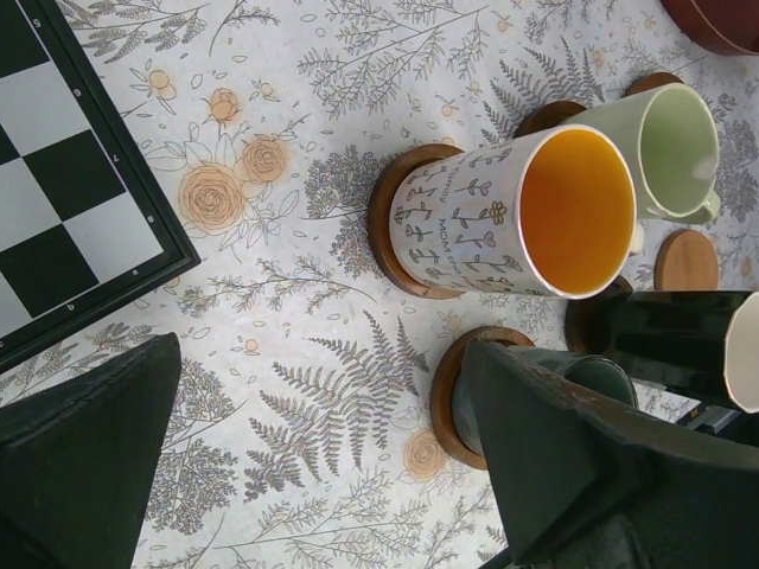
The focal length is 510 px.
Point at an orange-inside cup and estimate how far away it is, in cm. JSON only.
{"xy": [578, 195], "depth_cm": 28.9}
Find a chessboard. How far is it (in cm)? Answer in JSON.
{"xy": [5, 231], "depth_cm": 24.2}
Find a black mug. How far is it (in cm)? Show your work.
Location: (700, 343)
Edge pixels: (694, 292), (694, 397)
Span in pixels = 397 - 292 = 105 px
True span ~ 7.5 cm
Depth = focal length * true span / span in pixels = 510 * 7.5 / 105 = 36.4 cm
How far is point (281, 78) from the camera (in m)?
0.32
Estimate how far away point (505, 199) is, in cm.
24.1
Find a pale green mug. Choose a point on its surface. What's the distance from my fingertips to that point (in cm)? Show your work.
Where the fingertips would meet: at (323, 354), depth ~ 14.9 cm
Pale green mug: at (658, 125), depth ~ 35.8 cm
Forward = object depth - fingertip depth = 35.8 - 14.9 = 20.9 cm
Right of the fingertips ~ 23.5 cm
Down from the fingertips ~ -13.6 cm
Distance = sqrt(forward**2 + right**2 + down**2) = sqrt(20.9**2 + 23.5**2 + (-13.6)**2) = 34.3 cm
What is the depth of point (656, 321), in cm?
37.7
